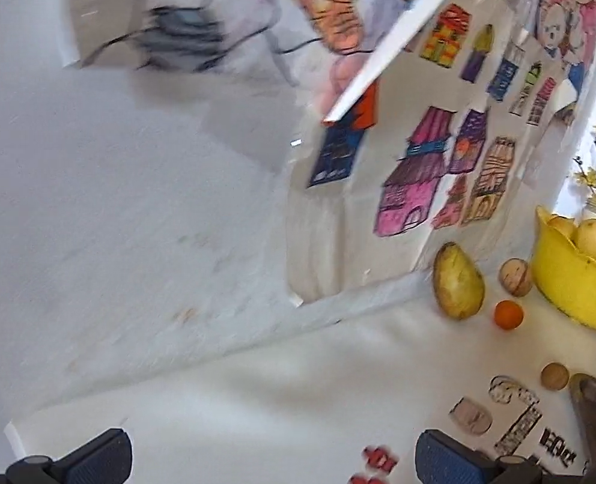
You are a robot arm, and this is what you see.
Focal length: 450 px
[request] How much is the distance from the spot at (230, 71) to the spot at (394, 86)?
a. 2.3 inches
b. 4.5 inches
[reply] b
[request] Give an estimate of the distance between the spot at (360, 93) and the spot at (149, 100).
a. 4.3 inches
b. 2.4 inches
[reply] a
[request] Taking 4 inches as the threshold, is the spot at (394, 86) beyond it from the camera?
a. No
b. Yes
[reply] b
